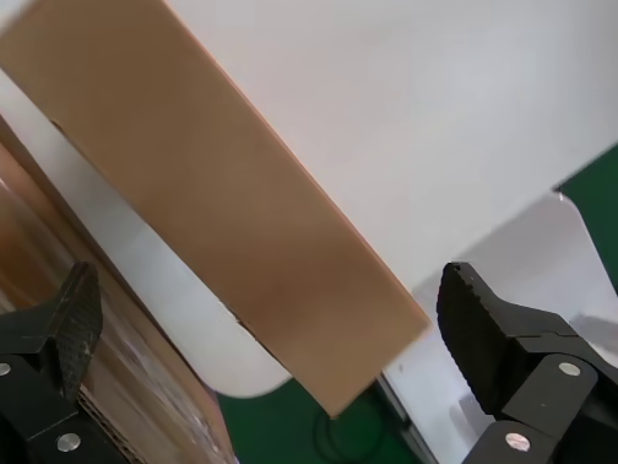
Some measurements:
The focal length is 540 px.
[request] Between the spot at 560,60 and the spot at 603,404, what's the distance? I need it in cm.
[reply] roughly 51.0 centimetres
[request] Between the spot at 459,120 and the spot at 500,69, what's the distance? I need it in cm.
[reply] roughly 6.0 centimetres
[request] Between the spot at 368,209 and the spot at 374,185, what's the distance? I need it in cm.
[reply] roughly 2.2 centimetres
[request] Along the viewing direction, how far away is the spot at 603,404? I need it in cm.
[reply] roughly 11.2 centimetres
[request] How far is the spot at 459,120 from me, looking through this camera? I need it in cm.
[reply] roughly 52.6 centimetres
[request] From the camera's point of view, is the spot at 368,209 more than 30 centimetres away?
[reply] yes
